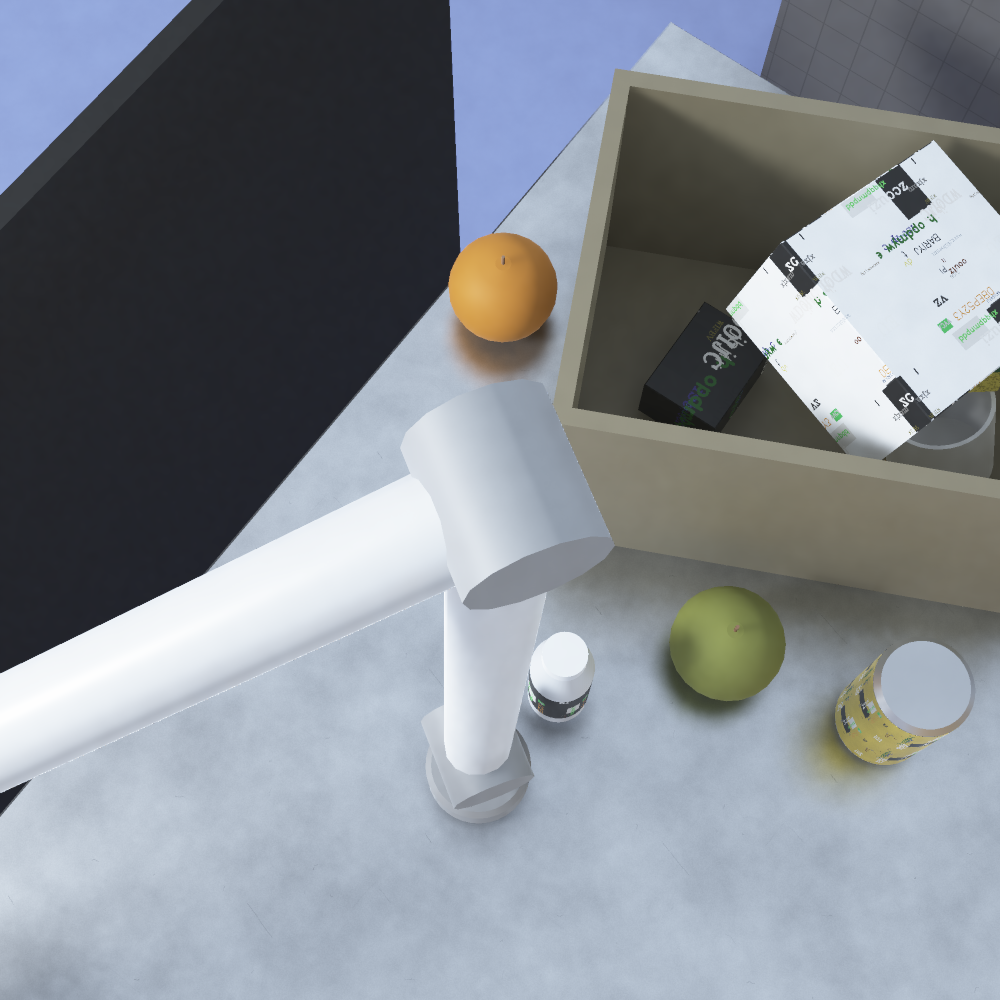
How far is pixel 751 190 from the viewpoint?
1.08 m

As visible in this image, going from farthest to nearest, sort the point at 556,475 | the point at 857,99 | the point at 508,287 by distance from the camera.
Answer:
the point at 857,99, the point at 508,287, the point at 556,475

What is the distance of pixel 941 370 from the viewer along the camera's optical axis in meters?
0.90

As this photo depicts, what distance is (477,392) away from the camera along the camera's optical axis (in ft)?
1.62

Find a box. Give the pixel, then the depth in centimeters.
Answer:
[884,304], 90.9 centimeters

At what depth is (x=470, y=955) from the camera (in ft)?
3.33

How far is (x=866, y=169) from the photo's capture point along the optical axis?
1.03 metres

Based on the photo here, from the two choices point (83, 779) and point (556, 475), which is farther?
point (83, 779)

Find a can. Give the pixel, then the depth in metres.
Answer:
[905,701], 0.950 metres

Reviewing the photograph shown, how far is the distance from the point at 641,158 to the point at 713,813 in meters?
0.47

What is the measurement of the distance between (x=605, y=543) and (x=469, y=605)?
0.168ft

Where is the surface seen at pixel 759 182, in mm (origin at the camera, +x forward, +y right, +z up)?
(1066, 187, 229)

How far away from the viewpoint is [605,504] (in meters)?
1.03

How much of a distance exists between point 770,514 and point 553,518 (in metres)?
0.53

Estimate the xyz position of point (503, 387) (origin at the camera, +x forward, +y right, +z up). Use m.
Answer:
(0.497, 0.001, 0.038)

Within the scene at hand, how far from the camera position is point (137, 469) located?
1526mm

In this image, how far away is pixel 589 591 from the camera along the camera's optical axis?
1100mm

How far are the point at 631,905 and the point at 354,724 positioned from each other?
233 mm

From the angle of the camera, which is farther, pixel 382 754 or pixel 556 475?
pixel 382 754
